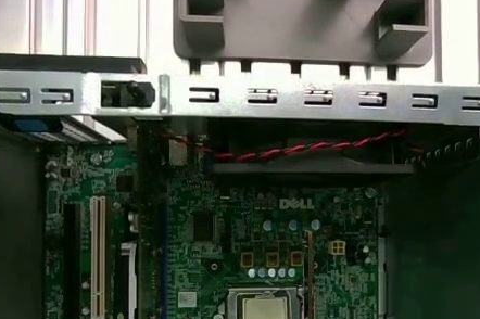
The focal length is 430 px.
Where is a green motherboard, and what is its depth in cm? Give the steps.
Position in the image: (179, 280)
Edge pixels: (46, 295), (377, 304)
Apparent span = √((377 − 46)² + (304 − 295)²) = 331 px
Actual span ≈ 24.3 cm
Distance from the camera = focal length × actual span / apparent span = 430 × 24.3 / 331 = 31.6 cm
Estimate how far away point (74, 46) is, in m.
0.321
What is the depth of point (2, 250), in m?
0.251
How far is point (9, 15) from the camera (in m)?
0.316
